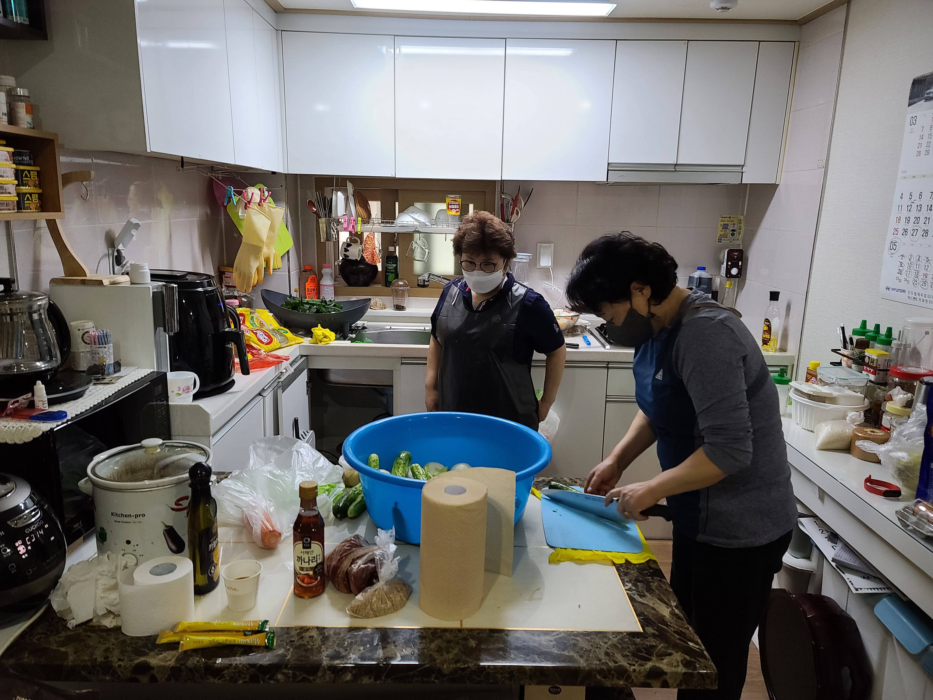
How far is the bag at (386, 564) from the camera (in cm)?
124.7
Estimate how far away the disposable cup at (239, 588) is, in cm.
126.1
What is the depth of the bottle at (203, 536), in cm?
127.5
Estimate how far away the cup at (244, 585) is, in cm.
126.1
